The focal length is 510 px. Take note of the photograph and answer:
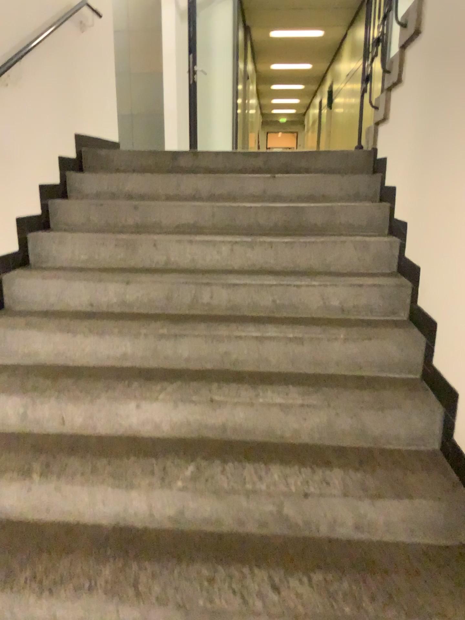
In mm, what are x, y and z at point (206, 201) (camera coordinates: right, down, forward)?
(-150, -597, 2986)

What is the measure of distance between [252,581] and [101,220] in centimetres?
212

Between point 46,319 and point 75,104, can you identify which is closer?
point 46,319

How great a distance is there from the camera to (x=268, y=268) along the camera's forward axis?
2.63 meters

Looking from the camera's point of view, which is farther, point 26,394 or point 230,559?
point 26,394

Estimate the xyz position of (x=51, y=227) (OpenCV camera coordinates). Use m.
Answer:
(-1.03, -0.43, 2.92)

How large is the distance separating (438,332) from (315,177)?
156 cm

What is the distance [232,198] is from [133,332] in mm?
1148

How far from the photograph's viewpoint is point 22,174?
2.63 metres

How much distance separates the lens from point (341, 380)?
81.8 inches

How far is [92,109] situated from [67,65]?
51cm

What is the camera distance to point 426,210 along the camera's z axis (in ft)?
6.97

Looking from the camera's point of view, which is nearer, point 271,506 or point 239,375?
point 271,506

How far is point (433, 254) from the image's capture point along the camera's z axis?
2043 mm

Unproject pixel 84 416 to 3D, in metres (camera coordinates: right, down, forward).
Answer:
(-0.55, 0.42, 1.90)

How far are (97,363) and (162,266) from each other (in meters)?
0.74

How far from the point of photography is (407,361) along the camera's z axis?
2.07 m

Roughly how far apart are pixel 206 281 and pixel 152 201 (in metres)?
0.73

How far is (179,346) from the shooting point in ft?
7.07

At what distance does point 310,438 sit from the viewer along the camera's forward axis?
1.88 m

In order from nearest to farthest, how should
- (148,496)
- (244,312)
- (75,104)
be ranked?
(148,496) < (244,312) < (75,104)

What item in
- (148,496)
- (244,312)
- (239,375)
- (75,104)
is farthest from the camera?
(75,104)

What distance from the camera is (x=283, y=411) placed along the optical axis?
6.23ft
